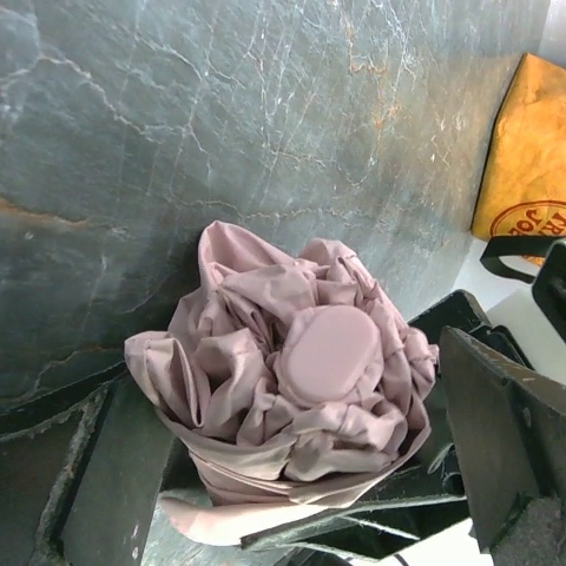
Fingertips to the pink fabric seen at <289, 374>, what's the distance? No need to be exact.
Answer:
4 cm
